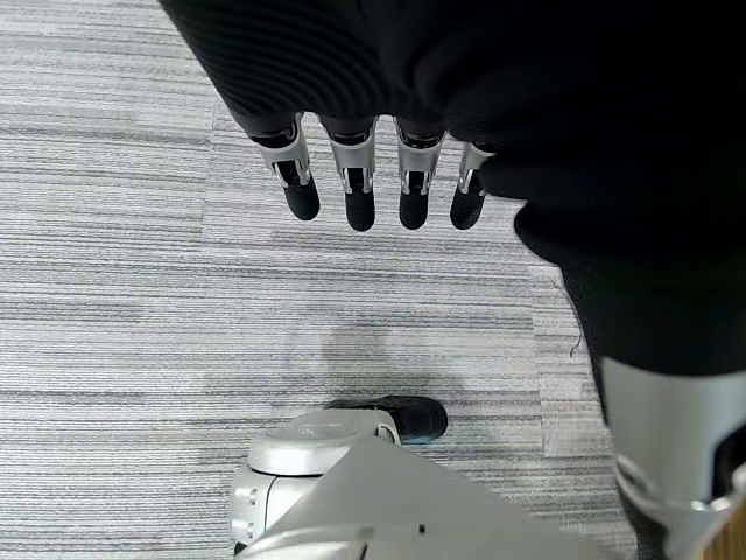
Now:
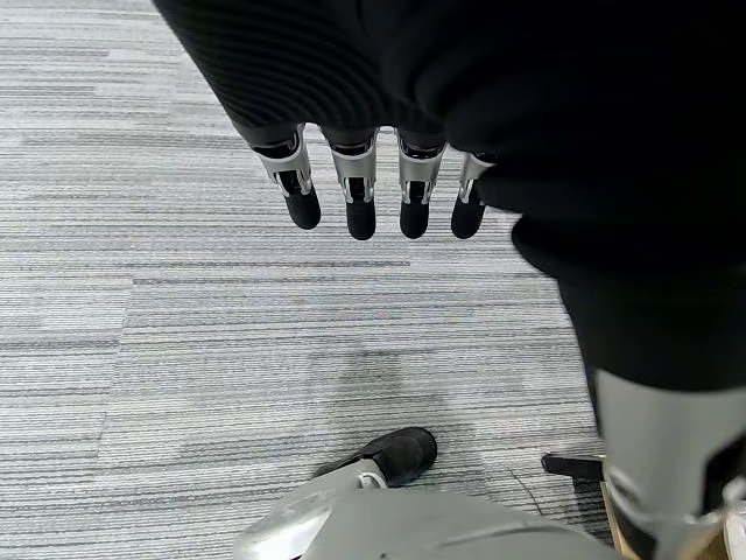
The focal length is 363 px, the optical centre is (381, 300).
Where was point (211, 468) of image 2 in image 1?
[298, 252]
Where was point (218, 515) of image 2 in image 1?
[306, 287]
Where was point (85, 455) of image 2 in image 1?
[189, 230]
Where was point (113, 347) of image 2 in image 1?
[206, 144]
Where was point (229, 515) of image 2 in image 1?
[314, 288]
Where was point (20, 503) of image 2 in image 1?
[134, 263]
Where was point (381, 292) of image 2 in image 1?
hidden
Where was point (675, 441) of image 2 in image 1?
on the gripper
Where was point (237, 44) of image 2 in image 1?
on the gripper
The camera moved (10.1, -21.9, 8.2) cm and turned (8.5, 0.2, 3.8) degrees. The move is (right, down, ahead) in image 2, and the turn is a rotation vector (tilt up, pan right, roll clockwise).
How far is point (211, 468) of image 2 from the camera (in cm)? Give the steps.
In image 1: (298, 252)
Lens distortion: small
Without the rotation = (298, 252) rotated by (-8.5, -0.2, -3.8) degrees = (296, 312)
Parallax in y = 312 - 468 = -156 px
Pixels from centre = 312 - 300 = 12 px
Depth = (focal length * move down - pixels from centre * move ahead) / parallax = (363 * (-21.9) - 12 * 8.2) / (-156) = (-7949.7 - 98.4) / (-156) = -8048.1 / (-156) = 51.6 cm
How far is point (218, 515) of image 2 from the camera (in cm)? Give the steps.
In image 1: (306, 287)
Lens distortion: small
Without the rotation = (306, 287) rotated by (-8.5, -0.2, -3.8) degrees = (305, 346)
Parallax in y = 346 - 515 = -169 px
Pixels from centre = 346 - 300 = 46 px
Depth = (focal length * move down - pixels from centre * move ahead) / parallax = (363 * (-21.9) - 46 * 8.2) / (-169) = (-7949.7 - 377.2) / (-169) = -8326.9 / (-169) = 49.3 cm
